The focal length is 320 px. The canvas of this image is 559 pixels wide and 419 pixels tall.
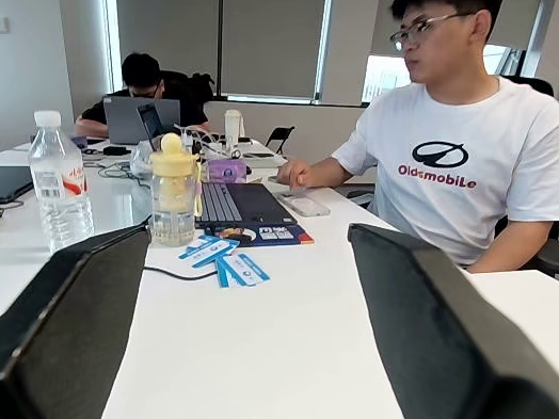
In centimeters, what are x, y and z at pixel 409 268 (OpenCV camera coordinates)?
(2.7, 1.2, 7.0)

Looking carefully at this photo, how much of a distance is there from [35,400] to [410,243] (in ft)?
0.260

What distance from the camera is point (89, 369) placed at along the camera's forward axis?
0.213ft

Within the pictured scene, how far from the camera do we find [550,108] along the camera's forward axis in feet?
2.487

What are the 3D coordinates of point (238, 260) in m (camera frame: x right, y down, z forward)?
(-0.074, 0.092, 0.574)

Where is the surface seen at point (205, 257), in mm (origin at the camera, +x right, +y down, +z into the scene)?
(-134, 87, 573)

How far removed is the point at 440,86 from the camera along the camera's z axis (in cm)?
82.2

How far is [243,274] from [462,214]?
2.036ft

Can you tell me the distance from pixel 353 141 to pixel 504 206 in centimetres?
44.5

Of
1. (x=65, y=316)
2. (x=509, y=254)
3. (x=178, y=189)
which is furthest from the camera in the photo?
(x=509, y=254)

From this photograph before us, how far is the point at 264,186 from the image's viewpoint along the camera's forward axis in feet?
3.626

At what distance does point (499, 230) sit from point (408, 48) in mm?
523

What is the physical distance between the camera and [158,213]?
22.61 inches

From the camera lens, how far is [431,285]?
6.5cm

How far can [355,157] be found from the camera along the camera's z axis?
42.19 inches

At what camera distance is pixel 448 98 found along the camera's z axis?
827 millimetres

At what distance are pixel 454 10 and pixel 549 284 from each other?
23.02 inches

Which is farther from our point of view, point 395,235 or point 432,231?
point 432,231

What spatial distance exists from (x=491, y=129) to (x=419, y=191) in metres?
0.207

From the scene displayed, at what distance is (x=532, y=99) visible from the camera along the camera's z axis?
2.535ft

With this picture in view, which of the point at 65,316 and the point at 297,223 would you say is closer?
the point at 65,316

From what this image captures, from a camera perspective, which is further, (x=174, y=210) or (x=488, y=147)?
(x=488, y=147)

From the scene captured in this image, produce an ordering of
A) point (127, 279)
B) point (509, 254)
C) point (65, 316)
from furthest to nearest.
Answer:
point (509, 254) → point (127, 279) → point (65, 316)
